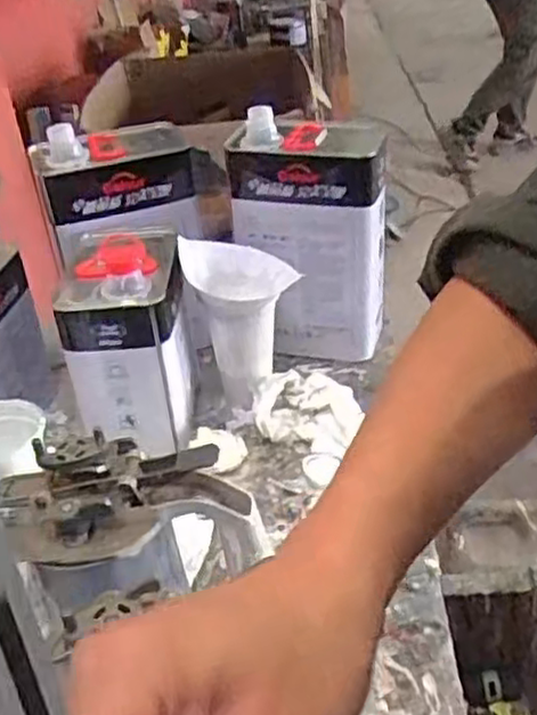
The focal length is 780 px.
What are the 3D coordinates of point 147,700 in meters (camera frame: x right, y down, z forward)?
(-0.030, 0.086, 0.199)

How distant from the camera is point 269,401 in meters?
0.811

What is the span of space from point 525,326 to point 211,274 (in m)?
0.552

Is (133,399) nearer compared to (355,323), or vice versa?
(133,399)

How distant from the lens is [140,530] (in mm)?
542

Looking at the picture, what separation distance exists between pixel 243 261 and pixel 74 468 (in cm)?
37.7

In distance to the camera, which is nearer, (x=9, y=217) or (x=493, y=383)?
(x=493, y=383)

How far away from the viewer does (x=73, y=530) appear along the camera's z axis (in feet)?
1.777

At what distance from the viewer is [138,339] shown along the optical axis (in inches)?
29.01

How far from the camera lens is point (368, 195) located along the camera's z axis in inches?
32.47

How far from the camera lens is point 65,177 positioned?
2.727 ft

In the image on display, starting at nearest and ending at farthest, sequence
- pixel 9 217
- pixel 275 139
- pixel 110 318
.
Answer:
pixel 110 318, pixel 275 139, pixel 9 217

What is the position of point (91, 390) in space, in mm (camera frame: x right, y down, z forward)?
(-169, 31, 756)

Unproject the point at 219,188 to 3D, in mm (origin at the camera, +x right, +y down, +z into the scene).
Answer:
(-78, -270, 1239)

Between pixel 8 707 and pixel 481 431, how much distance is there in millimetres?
205

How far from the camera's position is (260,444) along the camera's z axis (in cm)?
81.8

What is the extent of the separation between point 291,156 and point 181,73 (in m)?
0.900

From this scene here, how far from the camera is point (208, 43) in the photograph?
8.485 feet

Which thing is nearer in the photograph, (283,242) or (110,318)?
(110,318)

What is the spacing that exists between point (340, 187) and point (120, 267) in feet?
0.809

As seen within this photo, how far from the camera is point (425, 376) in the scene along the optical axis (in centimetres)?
31.6

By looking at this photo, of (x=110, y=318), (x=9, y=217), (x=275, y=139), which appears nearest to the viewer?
(x=110, y=318)

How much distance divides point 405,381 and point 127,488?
288mm
